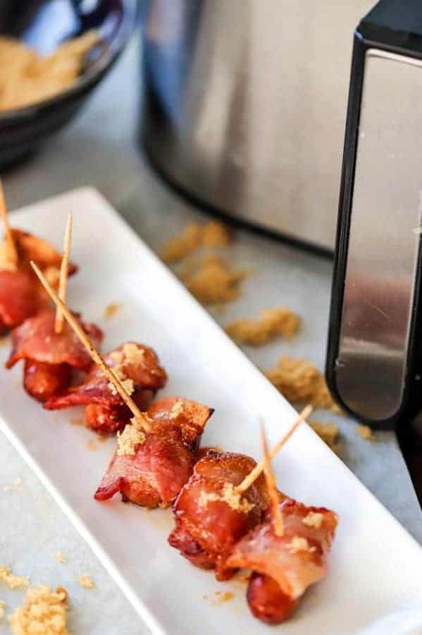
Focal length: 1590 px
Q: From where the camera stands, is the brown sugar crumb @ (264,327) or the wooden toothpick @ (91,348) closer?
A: The wooden toothpick is nearer the lens.
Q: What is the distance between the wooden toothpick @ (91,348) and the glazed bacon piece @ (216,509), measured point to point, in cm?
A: It's about 6 centimeters.
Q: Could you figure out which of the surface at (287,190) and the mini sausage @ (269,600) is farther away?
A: That would be the surface at (287,190).
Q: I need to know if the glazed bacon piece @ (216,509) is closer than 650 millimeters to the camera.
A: yes
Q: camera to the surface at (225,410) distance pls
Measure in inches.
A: 18 inches.
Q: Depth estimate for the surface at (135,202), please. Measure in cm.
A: Somewhere near 58 centimeters.
